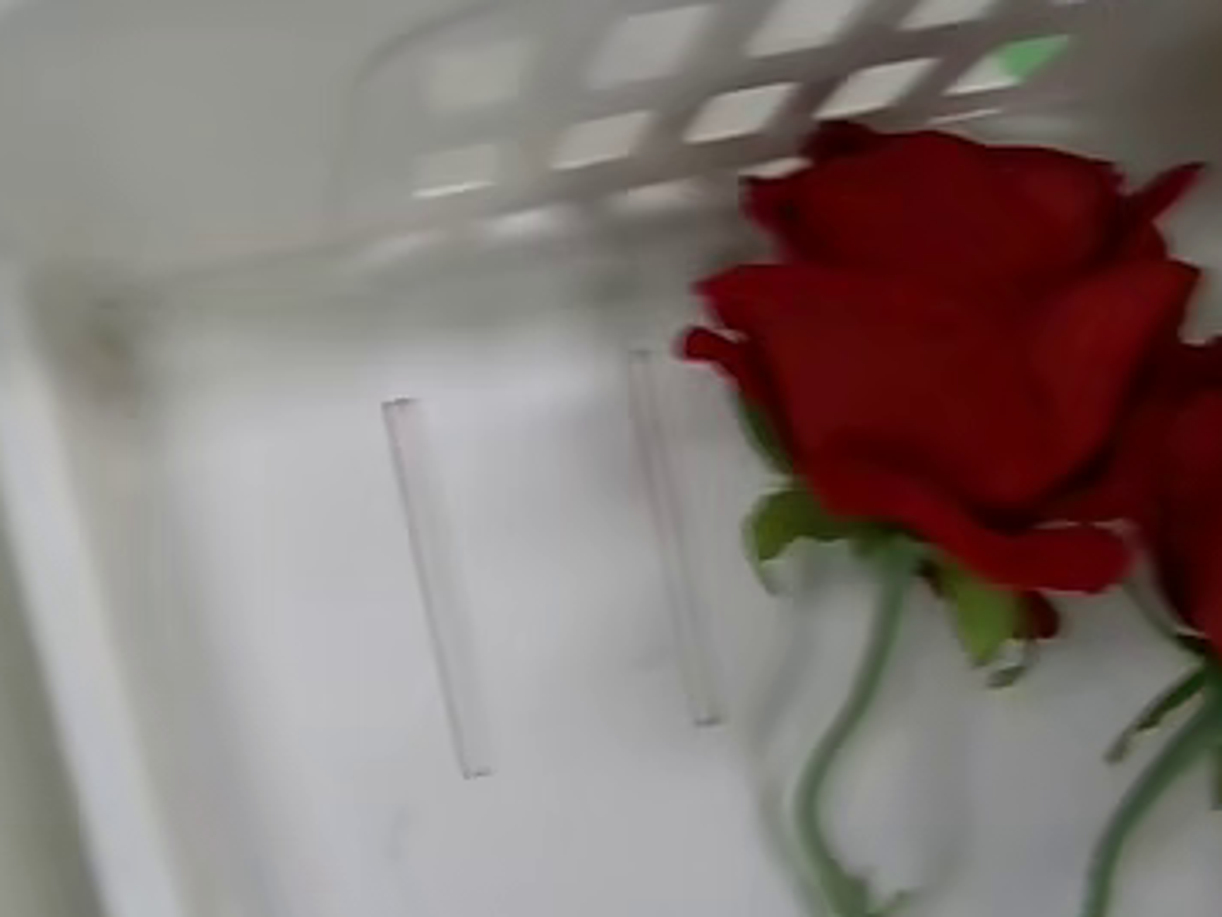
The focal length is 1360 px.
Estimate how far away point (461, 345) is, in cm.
25.4
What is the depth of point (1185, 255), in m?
0.26
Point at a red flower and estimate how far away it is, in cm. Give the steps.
Location: (969, 352)
Opposite edges: (706, 282), (1139, 387)
Apparent size = √((1139 − 706)² + (387 − 282)²) = 446 px
True size ≈ 7.5 cm
Distance = focal length × true size ÷ apparent size = 1360 × 7.5 ÷ 446 = 22.9 cm
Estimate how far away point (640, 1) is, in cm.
17.6
